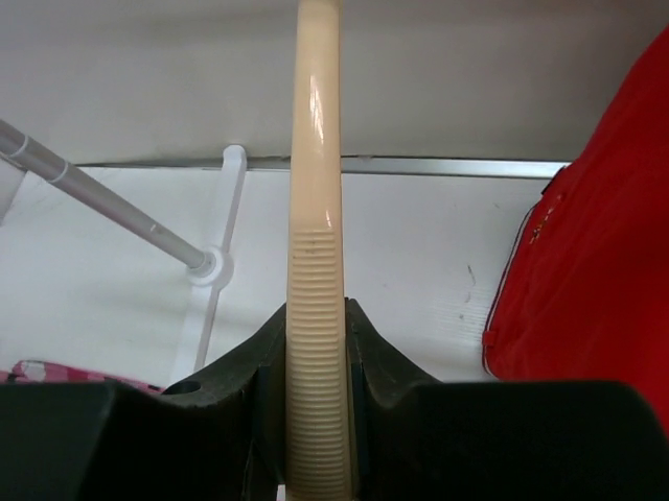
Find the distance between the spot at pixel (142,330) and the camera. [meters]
0.561 meters.
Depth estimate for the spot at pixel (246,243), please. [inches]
The spot at pixel (246,243) sits about 22.0 inches away.
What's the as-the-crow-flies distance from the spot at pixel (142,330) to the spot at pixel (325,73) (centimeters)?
Around 53.6 centimeters, point to point.
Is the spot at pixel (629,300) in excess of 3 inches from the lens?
yes
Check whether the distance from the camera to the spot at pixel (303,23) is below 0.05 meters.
no
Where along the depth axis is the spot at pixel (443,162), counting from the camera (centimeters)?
51.6 centimeters, roughly.
